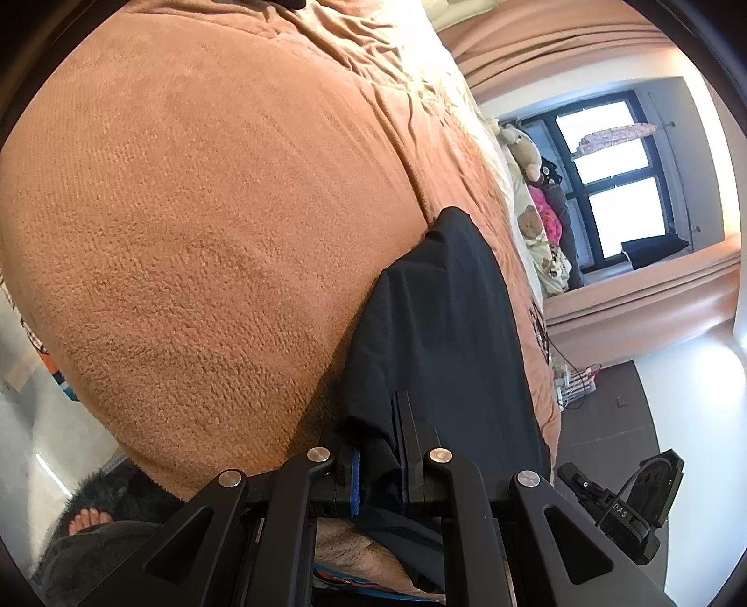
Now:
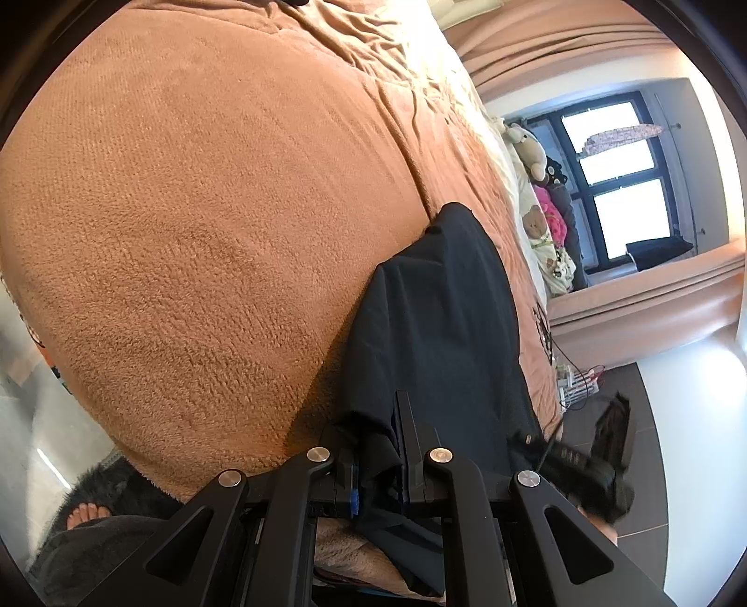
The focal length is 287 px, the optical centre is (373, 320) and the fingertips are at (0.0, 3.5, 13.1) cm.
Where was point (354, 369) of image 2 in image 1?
[354, 375]
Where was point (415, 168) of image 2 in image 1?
[412, 172]
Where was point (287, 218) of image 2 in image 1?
[292, 225]
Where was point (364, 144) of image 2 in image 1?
[362, 150]
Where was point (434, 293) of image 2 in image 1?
[437, 298]
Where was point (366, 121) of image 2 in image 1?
[364, 126]
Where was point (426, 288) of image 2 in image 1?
[430, 293]
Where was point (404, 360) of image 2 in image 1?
[407, 362]
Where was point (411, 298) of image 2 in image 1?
[414, 303]
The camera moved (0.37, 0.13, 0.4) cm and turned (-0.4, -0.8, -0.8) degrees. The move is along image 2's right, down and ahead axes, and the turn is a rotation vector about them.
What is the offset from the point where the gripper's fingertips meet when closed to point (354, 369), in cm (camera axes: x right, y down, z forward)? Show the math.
In image 1: (354, 375)
Lens distortion: small
Without the rotation = (354, 375) rotated by (0.4, 0.8, 0.8) degrees = (357, 373)
Parallax in y = 373 - 369 = 4 px, too small to triangulate
Estimated depth ≈ 11.3 cm
Right of the camera = (x - centre x) × depth / focal length = (354 - 373) × 11.3 / 287 = -0.7 cm
Down from the camera = (y - centre y) × depth / focal length = (369 - 320) × 11.3 / 287 = 1.9 cm
From the fingertips = (right, down, depth) - fingertips = (-0.7, 1.9, 11.3) - (0.0, 3.5, 13.1) = (-0.7, -1.6, -1.8) cm
Between the fingers? no
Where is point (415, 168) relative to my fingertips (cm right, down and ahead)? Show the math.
In image 1: (412, 172)
Lens distortion: too large to triangulate
Estimated depth ≈ 26.5 cm
Right of the camera ≈ 4.4 cm
Down from the camera ≈ -15.7 cm
From the fingertips = (right, down, depth) - fingertips = (4.4, -15.7, 26.5) - (0.0, 3.5, 13.1) = (4.4, -19.2, 13.4) cm
Between the fingers? no
